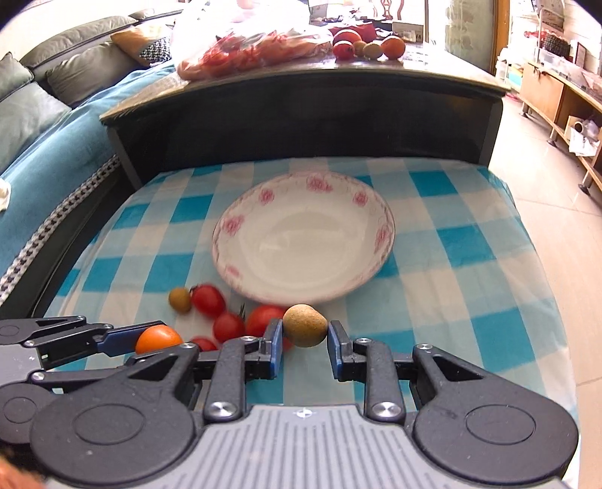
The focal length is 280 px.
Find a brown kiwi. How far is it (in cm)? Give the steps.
Position in the image: (305, 325)
Edge pixels: (289, 340), (318, 312)
Span in pixels = √((318 - 289)² + (340 - 312)²) = 40 px
Physical span ≈ 2.0 cm
Depth = focal length · physical span / span in pixels = 280 · 2.0 / 40 = 14.0 cm
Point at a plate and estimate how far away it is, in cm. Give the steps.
Position in the image: (263, 263)
Edge pixels: (212, 244), (395, 232)
Span in pixels = √((395 - 212)² + (244 - 232)²) = 183 px
Physical span ≈ 18.0 cm
Depth = focal length · physical span / span in pixels = 280 · 18.0 / 183 = 27.5 cm
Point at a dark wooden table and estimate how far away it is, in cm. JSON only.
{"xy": [301, 98], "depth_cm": 32.6}
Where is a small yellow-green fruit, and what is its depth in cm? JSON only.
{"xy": [180, 300], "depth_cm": 25.4}
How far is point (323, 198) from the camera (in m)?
0.324
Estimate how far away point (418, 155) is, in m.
0.369
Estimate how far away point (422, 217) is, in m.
0.300
